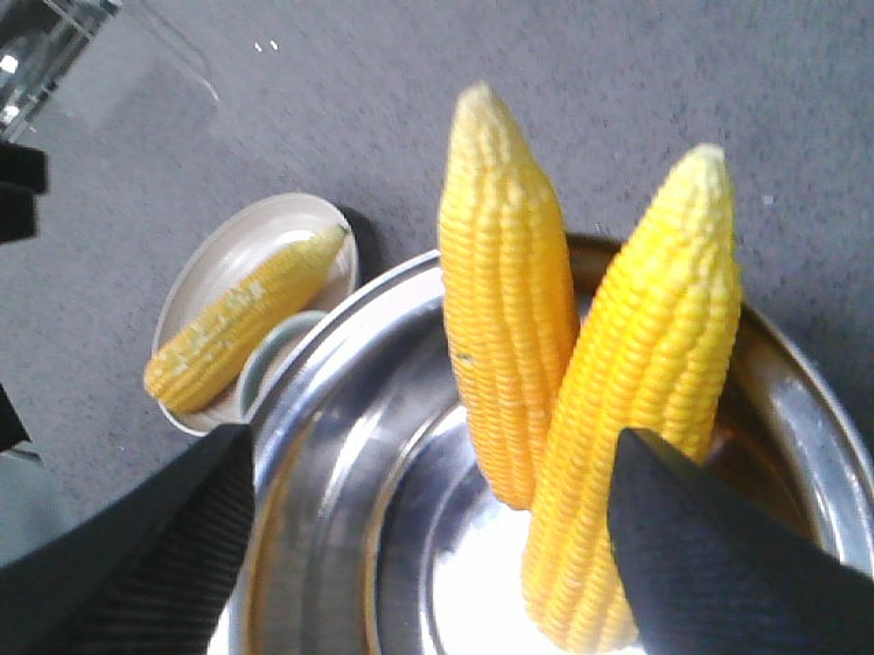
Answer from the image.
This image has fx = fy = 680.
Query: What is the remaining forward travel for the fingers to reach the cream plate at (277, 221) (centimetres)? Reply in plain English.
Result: Close to 42.4cm.
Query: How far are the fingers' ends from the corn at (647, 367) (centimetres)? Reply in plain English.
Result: Roughly 8.5cm.
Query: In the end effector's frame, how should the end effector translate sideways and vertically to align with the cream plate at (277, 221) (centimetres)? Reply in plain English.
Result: Move 12.1cm left and 5.9cm down.
